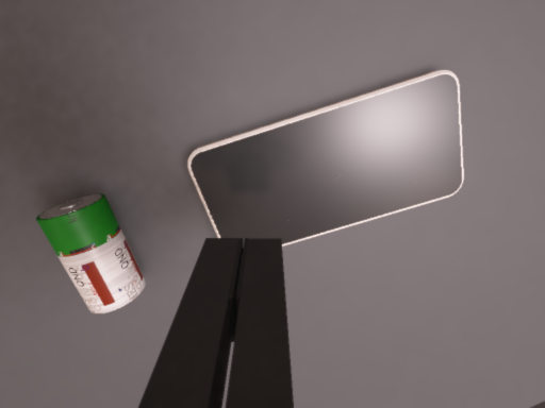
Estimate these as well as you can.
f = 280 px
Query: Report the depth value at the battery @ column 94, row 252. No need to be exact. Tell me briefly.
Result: Around 6 inches.
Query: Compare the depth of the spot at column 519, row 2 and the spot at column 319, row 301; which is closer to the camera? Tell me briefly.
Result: The spot at column 519, row 2, by the look of it.
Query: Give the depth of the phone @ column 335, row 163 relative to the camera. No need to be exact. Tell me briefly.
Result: Maybe 6 inches.
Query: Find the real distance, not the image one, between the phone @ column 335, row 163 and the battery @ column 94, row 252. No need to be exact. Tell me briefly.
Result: The distance is about 5 inches.
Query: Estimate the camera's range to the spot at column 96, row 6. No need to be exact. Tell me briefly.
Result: The spot at column 96, row 6 sits about 5 inches away.
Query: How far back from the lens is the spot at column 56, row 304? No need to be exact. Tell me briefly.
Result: It's 8 inches away.
